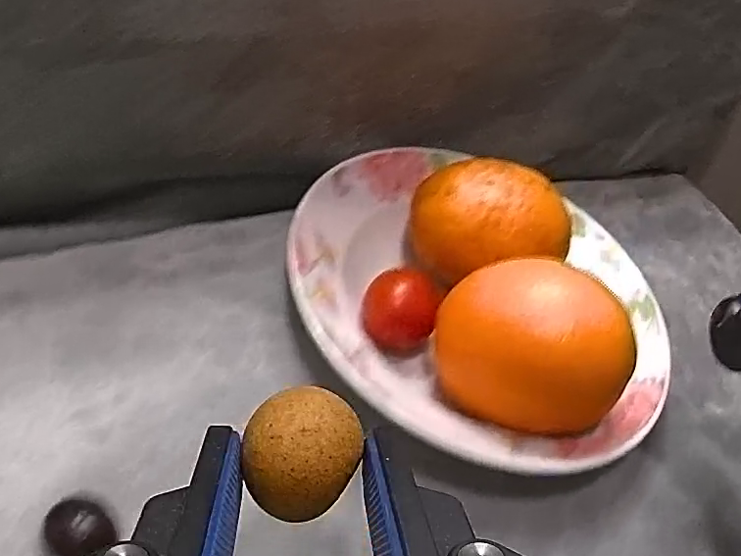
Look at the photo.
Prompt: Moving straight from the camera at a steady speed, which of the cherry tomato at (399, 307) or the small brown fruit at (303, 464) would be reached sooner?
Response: the small brown fruit

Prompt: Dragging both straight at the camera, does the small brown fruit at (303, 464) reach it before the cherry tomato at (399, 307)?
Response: yes

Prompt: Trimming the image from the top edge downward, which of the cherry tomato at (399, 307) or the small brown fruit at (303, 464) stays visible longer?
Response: the small brown fruit

